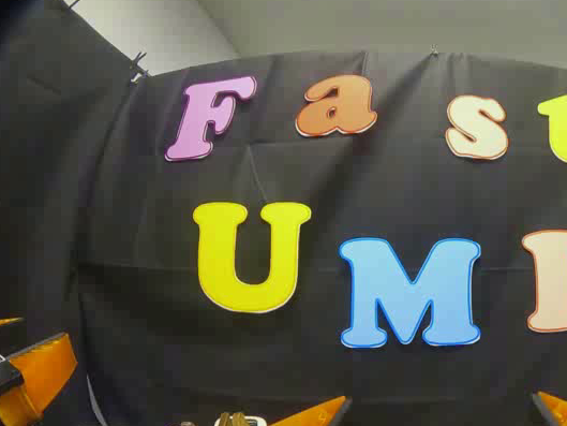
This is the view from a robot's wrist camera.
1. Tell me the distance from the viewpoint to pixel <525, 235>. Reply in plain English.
The camera is 720 mm from pixel <525, 235>.
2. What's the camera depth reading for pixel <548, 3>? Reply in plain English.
Pixel <548, 3> sits about 1269 mm away.
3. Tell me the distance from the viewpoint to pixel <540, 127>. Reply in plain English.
It's 810 mm away.
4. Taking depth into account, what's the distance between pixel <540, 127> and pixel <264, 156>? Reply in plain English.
~826 mm
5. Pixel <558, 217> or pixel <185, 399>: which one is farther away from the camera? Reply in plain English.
Pixel <185, 399> is further away.
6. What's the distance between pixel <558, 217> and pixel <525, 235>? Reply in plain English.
About 130 mm apart.
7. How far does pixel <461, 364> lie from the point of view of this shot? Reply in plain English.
Maybe 681 mm.
